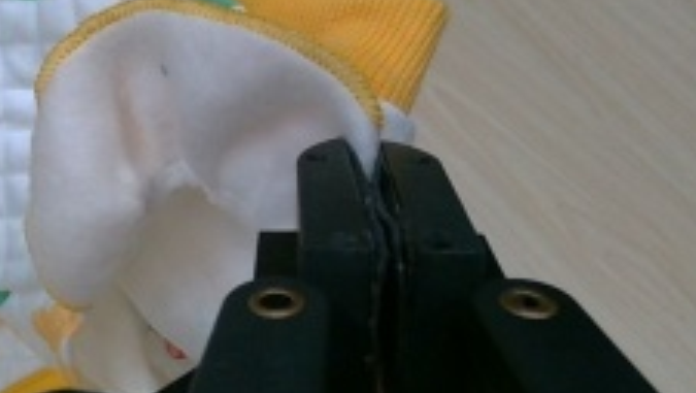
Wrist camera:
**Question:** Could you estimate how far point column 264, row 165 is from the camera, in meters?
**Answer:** 0.110 m.

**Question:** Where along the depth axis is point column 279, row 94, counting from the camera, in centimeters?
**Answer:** 10.4 cm.

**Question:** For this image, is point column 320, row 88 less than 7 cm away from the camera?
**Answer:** No.

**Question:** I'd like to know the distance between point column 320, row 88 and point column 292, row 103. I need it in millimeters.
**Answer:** 6 mm.

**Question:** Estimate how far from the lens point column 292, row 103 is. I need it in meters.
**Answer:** 0.104 m.

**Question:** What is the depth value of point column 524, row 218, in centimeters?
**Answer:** 27.9 cm.

